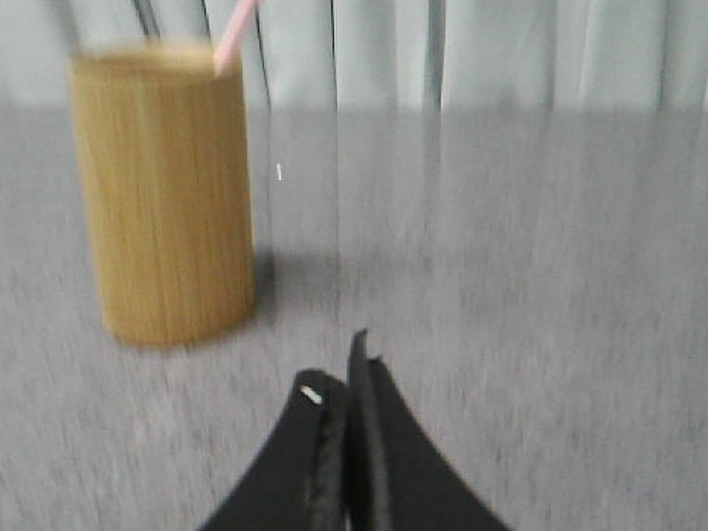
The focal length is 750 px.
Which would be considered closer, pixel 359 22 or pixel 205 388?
pixel 205 388

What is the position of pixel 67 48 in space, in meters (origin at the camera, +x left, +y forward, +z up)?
(0.299, 0.768, 0.227)

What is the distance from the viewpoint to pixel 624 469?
0.957ft

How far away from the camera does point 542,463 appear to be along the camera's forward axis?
295 millimetres

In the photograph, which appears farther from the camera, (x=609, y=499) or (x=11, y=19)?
(x=11, y=19)

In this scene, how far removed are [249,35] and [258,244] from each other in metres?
0.353

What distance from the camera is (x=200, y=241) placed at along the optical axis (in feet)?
1.147

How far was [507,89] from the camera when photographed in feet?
2.468

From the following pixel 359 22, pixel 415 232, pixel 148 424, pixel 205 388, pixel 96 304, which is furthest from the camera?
pixel 359 22

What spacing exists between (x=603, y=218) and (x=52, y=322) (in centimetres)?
34.9

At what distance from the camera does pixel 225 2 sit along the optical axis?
0.738m

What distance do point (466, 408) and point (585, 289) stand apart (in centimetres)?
13.1

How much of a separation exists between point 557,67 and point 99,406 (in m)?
0.575

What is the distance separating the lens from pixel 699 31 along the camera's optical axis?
2.347 ft

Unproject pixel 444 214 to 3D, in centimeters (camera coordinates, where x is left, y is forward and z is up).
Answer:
(-6.2, 51.8, 3.5)

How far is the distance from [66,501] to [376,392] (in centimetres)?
21.7

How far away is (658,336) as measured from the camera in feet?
1.232

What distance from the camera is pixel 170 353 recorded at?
1.202 ft

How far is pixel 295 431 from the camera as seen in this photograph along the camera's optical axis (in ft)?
0.306

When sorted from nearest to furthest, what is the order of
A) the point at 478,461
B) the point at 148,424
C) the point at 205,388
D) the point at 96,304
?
the point at 478,461 → the point at 148,424 → the point at 205,388 → the point at 96,304

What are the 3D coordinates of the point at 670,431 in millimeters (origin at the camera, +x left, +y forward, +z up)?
(-126, 311, -66)

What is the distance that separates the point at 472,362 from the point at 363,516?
10.80 inches

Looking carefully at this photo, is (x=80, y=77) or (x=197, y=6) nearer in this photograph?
(x=80, y=77)
